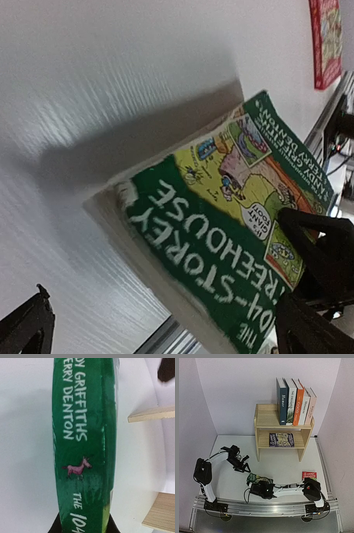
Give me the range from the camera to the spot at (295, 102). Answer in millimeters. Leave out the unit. 358
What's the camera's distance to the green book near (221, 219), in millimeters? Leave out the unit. 157
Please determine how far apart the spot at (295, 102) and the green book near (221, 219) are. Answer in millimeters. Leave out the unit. 284
